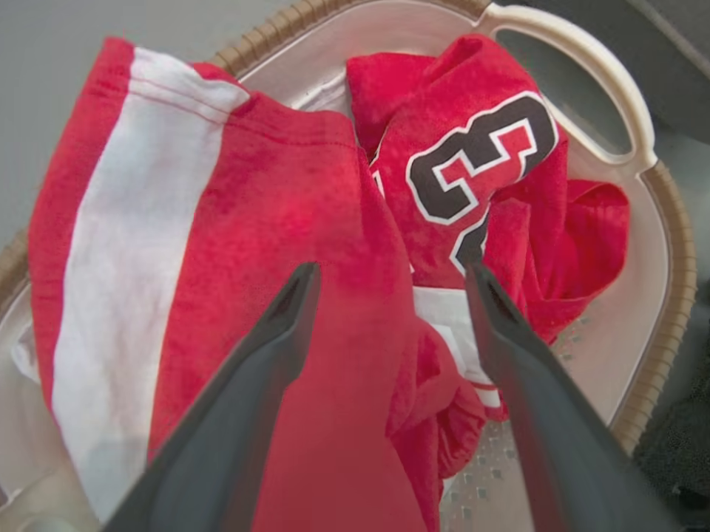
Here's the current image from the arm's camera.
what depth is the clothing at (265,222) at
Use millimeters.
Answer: The clothing at (265,222) sits about 158 mm away.
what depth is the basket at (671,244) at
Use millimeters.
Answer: The basket at (671,244) sits about 170 mm away.
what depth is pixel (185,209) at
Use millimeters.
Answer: Pixel (185,209) sits about 148 mm away.
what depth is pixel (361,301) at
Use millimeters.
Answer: Pixel (361,301) sits about 156 mm away.
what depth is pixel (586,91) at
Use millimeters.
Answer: Pixel (586,91) sits about 170 mm away.
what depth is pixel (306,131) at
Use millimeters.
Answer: Pixel (306,131) sits about 167 mm away.
